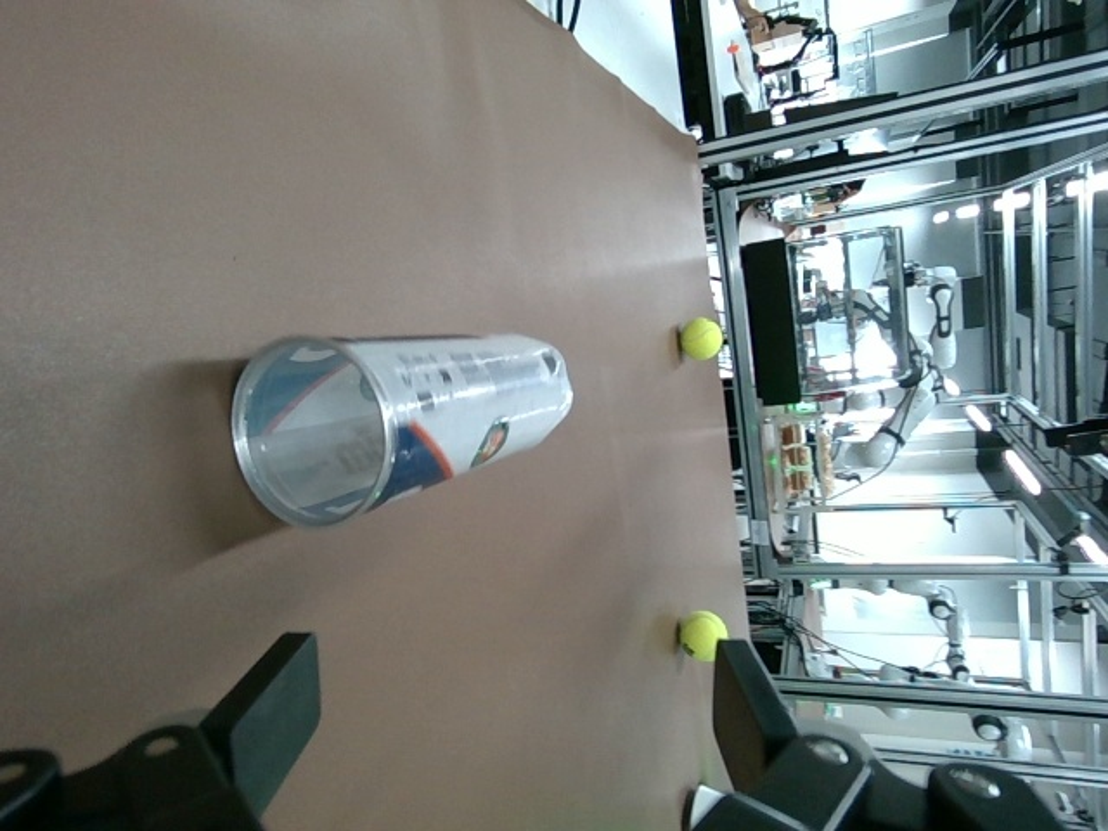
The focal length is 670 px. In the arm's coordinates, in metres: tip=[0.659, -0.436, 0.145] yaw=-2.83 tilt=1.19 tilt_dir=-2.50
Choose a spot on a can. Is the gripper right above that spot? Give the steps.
Can: pixel (302, 425)
Spot straight below the gripper: (119, 655)
Gap right in the image ~ 0.064 m
Gap up in the image ~ 0.091 m
Image right, in the arm's axes = (cos(yaw), sin(yaw)) = (cos(-2.83), sin(-2.83)) = (-0.952, -0.307)
Image up, in the arm's axes = (-sin(yaw), cos(yaw)) = (0.307, -0.952)
Move = gap right * image right + gap up * image up = 0.064 * (-0.952, -0.307) + 0.091 * (0.307, -0.952) = (-0.033, -0.106) m
New position = tip + move = (0.659, -0.436) + (-0.033, -0.106) = (0.626, -0.542) m
Length of the move = sqrt((-0.033)**2 + (-0.106)**2) = 0.111 m
Lined up (within 0.02 m)? 0.111 >= 0.02, so no
